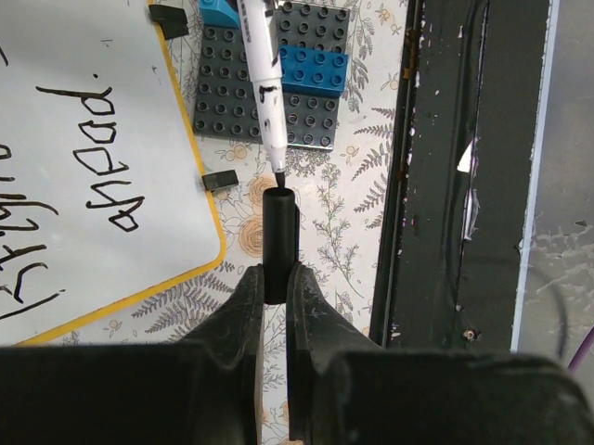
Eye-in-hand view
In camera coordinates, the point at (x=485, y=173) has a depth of 15.0 inches.
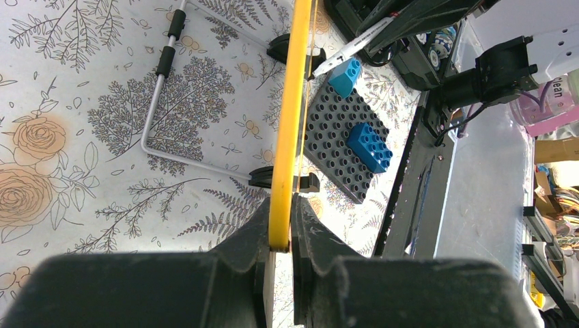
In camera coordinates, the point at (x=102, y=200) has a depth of 8.3 inches.
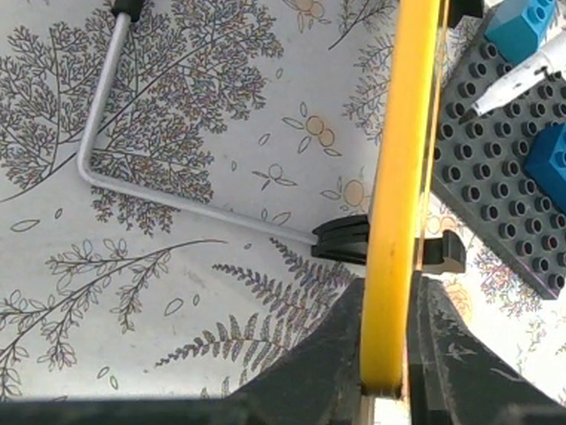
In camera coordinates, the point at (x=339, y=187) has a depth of 11.9 inches.
